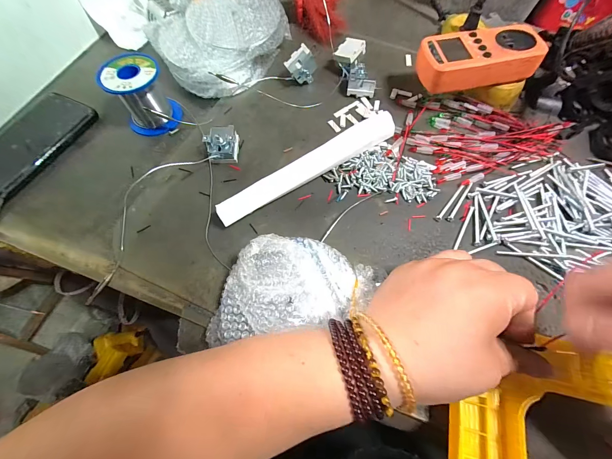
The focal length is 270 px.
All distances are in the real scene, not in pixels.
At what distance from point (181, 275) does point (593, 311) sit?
0.959ft

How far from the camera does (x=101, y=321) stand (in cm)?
92.3

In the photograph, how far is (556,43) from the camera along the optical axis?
41.5cm

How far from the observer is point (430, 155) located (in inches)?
12.73

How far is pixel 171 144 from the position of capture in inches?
13.11

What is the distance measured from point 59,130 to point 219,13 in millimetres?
249

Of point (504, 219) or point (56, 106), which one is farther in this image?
point (56, 106)

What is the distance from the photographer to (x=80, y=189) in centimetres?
29.5

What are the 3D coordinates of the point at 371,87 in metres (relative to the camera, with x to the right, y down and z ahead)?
(0.087, -0.188, 0.357)

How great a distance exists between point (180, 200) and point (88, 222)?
0.297 ft

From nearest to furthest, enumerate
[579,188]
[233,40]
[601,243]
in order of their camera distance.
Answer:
[601,243] < [579,188] < [233,40]

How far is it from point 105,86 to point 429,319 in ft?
1.237

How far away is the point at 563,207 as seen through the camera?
291mm

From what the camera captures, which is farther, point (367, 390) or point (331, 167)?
point (331, 167)

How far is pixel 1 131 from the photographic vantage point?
330mm

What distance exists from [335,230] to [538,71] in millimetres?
376

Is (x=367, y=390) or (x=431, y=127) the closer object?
(x=367, y=390)

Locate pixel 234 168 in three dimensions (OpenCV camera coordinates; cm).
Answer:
(-8.3, -7.2, 31.6)

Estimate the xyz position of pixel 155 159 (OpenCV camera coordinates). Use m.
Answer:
(-0.179, -0.083, 0.321)

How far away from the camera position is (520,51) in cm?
29.8

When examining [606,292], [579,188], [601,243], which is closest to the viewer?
[606,292]

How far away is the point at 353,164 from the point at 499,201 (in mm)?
165

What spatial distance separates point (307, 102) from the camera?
0.368m
